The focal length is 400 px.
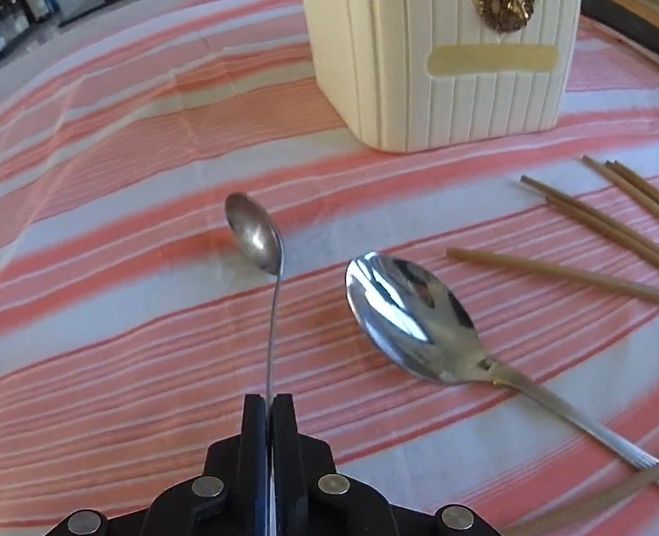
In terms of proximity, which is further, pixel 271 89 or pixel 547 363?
pixel 271 89

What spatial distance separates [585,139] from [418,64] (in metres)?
0.15

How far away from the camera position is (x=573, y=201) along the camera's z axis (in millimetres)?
191

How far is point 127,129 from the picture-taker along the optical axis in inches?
10.73

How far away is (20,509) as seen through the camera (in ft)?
0.36

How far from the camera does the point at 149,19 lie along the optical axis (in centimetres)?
43.5

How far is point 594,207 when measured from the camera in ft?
0.63

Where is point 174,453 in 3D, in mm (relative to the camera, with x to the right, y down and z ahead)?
(-57, 70, 129)

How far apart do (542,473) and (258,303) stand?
13.6 cm

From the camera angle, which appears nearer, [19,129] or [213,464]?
[213,464]

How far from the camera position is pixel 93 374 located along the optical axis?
15.0 cm

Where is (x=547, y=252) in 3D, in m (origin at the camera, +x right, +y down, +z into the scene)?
(0.109, -0.010, 0.175)

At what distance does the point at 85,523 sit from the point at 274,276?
0.13 m

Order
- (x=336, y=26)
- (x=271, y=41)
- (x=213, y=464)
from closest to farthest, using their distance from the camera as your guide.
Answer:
(x=213, y=464) → (x=336, y=26) → (x=271, y=41)

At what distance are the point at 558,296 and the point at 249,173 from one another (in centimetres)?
17.5

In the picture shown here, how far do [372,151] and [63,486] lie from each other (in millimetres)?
234

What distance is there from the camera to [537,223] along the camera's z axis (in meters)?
0.19

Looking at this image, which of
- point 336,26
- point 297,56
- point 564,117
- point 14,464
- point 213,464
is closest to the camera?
point 213,464

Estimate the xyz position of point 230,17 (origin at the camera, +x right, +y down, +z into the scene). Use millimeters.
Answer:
(-112, -325, 427)

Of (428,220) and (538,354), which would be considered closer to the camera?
(538,354)

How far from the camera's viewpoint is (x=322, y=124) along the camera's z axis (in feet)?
0.82

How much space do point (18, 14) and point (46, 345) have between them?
35.58 inches

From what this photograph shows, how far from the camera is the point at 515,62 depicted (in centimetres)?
19.0
